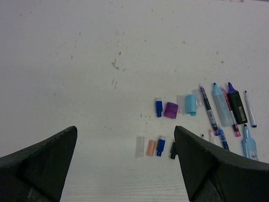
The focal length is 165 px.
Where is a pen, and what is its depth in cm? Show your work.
Position in the image: (222, 111)
Edge pixels: (214, 83), (228, 125)
Apparent size = sqrt((228 - 214)**2 + (125 - 83)**2) = 44 px
Physical size ~ 10.0 cm
Distance from the camera = focal length * physical size / apparent size = 165 * 10.0 / 44 = 37.5 cm
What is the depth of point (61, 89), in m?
0.340
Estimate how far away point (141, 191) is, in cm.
31.1
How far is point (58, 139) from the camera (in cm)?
11.1
